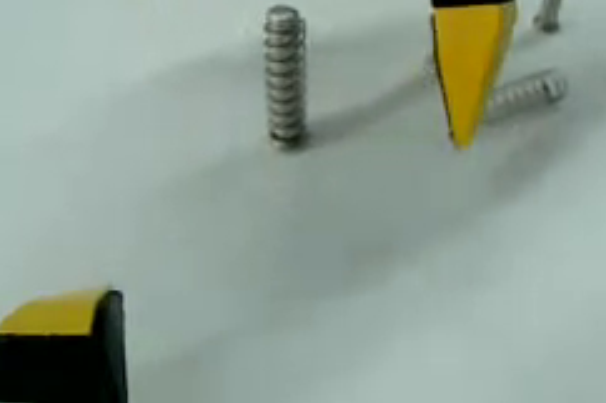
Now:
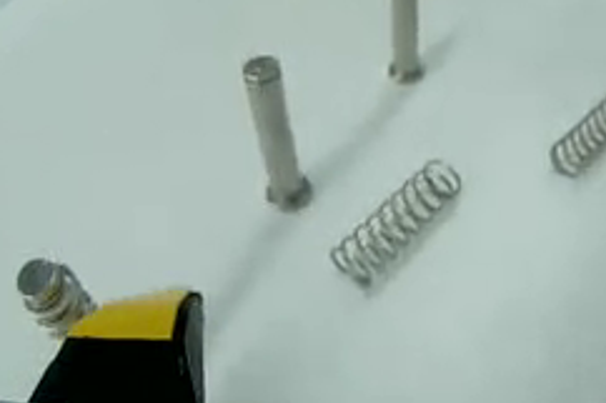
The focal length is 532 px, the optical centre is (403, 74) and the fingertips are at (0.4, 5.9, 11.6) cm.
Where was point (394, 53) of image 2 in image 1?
[541, 6]
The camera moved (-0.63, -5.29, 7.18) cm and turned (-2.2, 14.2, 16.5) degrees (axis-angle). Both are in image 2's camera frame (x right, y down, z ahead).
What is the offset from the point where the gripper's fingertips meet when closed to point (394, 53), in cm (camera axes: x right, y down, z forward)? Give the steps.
In image 1: (541, 6)
Lens distortion: small
Without the rotation = (541, 6) rotated by (2.2, -14.2, -16.5) degrees = (381, -30)
Disparity in y = -30 - 53 = -83 px
Pixels from centre = -30 - 74 = -104 px
Depth = (focal length × move down - pixels from centre × move ahead) / disparity = (532 × (-5.29) - (-104) × 7.18) / (-83) = (-2814.28 - (-746.72)) / (-83) = -2067.56 / (-83) = 24.9 cm
Right of the camera = (x - centre x) × depth / focal length = (394 - 403) × 24.9 / 532 = -0.4 cm
Down from the camera = (y - centre y) × depth / focal length = (53 - 74) × 24.9 / 532 = -1.0 cm
From the fingertips = (right, down, depth) - fingertips = (-0.4, -1.0, 24.9) - (0.4, 5.9, 11.6) = (-0.8, -6.9, 13.3) cm
Is that point where the fingertips would close? no
